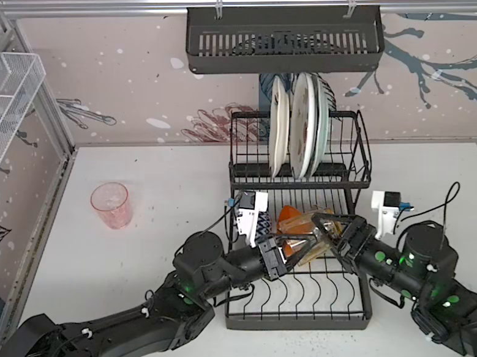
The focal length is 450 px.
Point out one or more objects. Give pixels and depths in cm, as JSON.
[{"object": "pink plastic cup", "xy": [113, 202], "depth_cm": 102.1}, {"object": "cream white plate", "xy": [279, 107], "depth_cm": 76.2}, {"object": "mint green plate", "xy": [314, 99], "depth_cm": 76.8}]
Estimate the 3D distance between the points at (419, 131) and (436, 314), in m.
0.744
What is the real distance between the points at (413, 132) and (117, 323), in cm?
99.6
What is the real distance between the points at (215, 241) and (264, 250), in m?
0.081
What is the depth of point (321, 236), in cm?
72.9
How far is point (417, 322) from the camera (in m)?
0.628
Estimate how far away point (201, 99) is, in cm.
116.8
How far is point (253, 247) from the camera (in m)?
0.695
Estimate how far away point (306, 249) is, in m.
0.721
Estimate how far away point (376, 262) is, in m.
0.687
